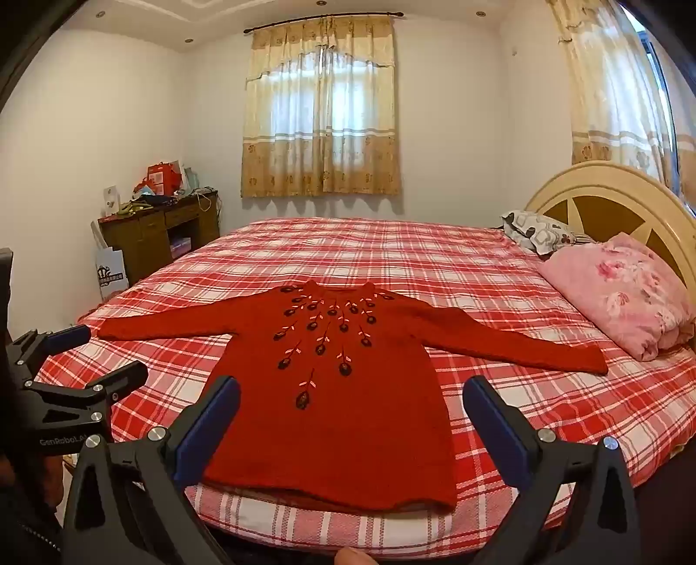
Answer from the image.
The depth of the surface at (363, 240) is 1.09 metres.
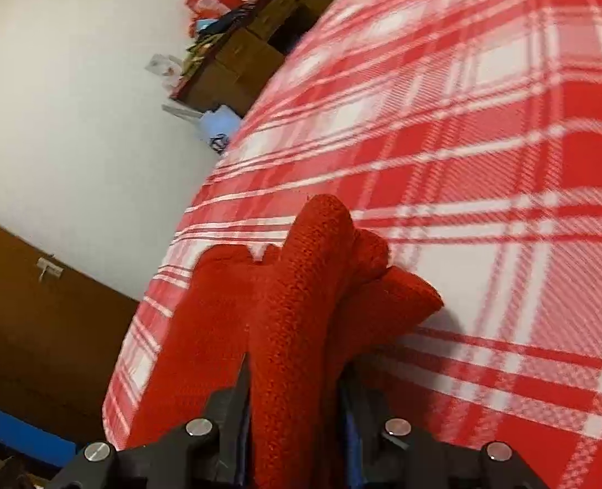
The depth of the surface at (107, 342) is 1.54 metres.
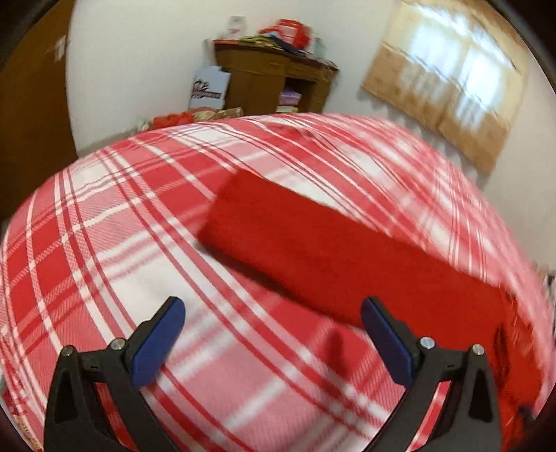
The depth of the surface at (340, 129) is 0.38 metres.
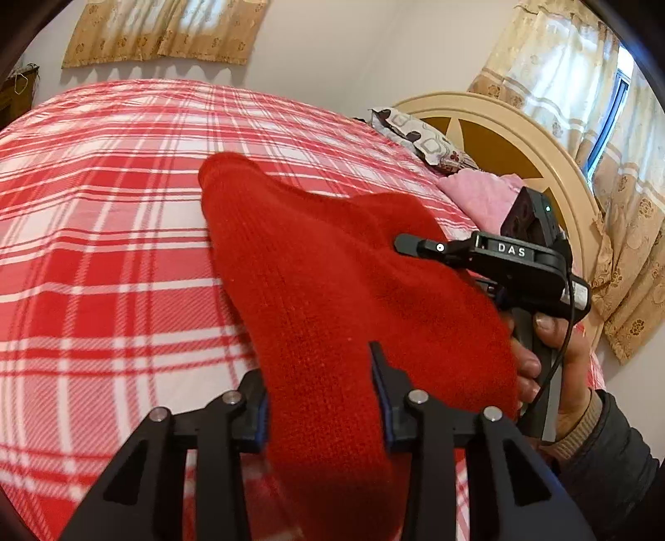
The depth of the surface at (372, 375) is 0.09 metres.
